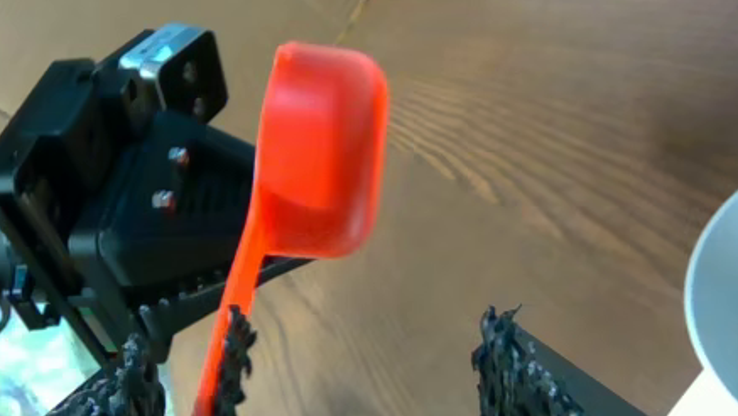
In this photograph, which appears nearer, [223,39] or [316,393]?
[316,393]

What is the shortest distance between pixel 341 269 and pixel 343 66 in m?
0.444

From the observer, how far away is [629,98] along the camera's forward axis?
39.9cm

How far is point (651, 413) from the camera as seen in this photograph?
29.8 centimetres

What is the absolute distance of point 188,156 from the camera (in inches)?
6.86

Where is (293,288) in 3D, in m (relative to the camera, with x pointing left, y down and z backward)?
(0.088, 0.091, -0.624)

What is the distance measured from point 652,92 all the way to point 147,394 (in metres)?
0.386

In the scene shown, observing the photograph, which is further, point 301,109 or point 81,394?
point 301,109

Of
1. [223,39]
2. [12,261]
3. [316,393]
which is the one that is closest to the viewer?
[12,261]

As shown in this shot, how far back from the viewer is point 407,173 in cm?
56.0

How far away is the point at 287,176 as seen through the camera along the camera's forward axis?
136 millimetres

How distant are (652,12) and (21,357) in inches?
38.33

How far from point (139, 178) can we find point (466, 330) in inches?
11.82

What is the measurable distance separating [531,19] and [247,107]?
0.478m

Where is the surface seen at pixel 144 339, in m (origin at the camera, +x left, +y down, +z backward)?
(0.073, 0.043, -0.173)

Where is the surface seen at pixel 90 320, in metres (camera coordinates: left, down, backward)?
(0.089, 0.036, -0.168)

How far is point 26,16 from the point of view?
27.21 inches

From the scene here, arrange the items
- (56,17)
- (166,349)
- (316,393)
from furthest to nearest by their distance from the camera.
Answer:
(56,17) > (316,393) > (166,349)

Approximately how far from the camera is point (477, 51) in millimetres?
567

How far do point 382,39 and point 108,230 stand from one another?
66.4cm

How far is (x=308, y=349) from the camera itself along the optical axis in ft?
1.798

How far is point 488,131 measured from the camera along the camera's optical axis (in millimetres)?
495

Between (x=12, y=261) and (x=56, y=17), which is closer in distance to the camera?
(x=12, y=261)
